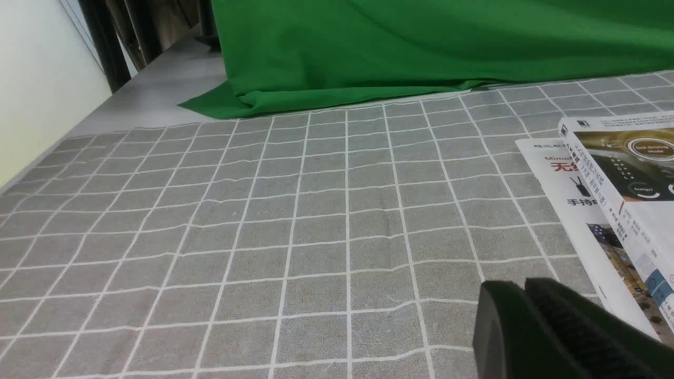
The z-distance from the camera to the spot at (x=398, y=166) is 459 millimeters.
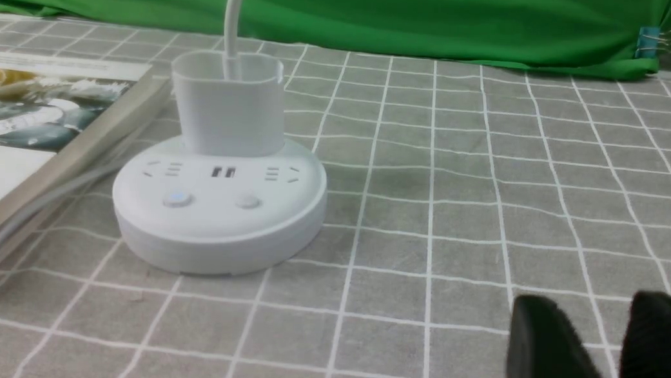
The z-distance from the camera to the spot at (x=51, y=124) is 419 millimeters.
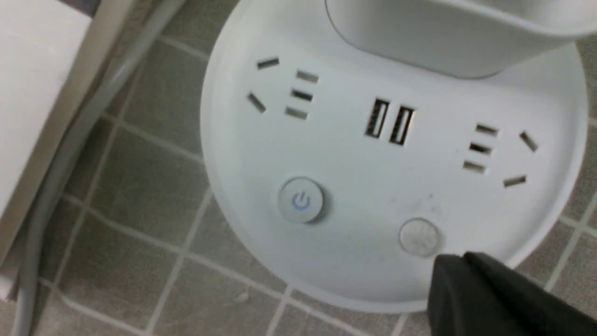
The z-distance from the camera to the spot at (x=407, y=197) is 144 millimeters.
